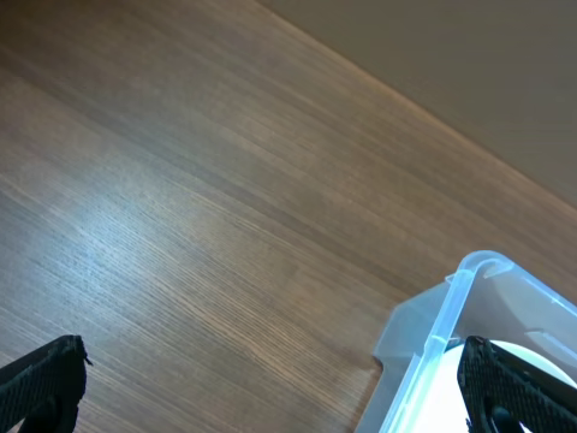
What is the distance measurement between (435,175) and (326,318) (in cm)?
22.7

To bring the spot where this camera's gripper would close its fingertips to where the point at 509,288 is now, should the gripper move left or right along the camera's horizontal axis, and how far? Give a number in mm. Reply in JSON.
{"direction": "right", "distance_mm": 178}

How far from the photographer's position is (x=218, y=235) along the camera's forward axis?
38.9 centimetres

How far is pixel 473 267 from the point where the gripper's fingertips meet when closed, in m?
0.24

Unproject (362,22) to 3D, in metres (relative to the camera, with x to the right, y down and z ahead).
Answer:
(0.086, -0.228, 0.459)

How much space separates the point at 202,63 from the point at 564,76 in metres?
0.38

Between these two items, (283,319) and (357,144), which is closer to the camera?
(283,319)

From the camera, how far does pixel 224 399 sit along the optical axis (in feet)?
1.11

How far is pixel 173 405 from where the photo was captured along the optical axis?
0.33 m

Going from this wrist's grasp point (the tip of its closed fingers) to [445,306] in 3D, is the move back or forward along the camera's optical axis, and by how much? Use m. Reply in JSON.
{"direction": "forward", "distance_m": 0.177}

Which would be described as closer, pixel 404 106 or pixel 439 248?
pixel 439 248

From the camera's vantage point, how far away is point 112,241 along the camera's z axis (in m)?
0.36

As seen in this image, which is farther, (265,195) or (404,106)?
(404,106)

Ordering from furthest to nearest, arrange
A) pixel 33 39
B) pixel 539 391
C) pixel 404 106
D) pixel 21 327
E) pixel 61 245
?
pixel 404 106 > pixel 33 39 > pixel 61 245 > pixel 21 327 > pixel 539 391

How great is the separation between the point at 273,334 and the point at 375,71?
0.35 m

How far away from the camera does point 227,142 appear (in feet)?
1.41

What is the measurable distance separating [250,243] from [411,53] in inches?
11.44

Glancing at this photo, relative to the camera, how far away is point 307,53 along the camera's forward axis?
0.50 meters

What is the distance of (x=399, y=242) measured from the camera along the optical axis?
0.43 metres

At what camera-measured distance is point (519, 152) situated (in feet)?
1.62

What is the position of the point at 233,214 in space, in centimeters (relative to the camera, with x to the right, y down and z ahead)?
(-5.6, -0.2, 40.0)

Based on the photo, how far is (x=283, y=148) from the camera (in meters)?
0.44

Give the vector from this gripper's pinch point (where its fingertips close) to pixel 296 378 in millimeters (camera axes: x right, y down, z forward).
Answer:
(11, 115, 264)

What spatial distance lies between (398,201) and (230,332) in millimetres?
239

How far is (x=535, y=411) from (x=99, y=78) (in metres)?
0.47

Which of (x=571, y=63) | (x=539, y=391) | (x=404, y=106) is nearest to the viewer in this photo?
(x=539, y=391)

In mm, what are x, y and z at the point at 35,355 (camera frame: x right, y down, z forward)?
(-52, 28, 78)
